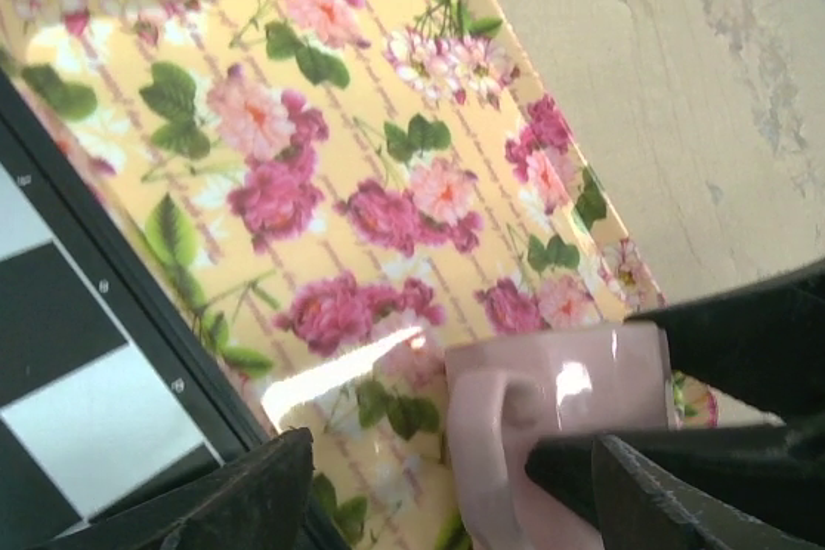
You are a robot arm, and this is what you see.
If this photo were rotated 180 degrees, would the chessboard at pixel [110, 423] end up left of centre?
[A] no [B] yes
A
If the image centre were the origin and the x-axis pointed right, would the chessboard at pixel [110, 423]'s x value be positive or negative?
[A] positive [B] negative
B
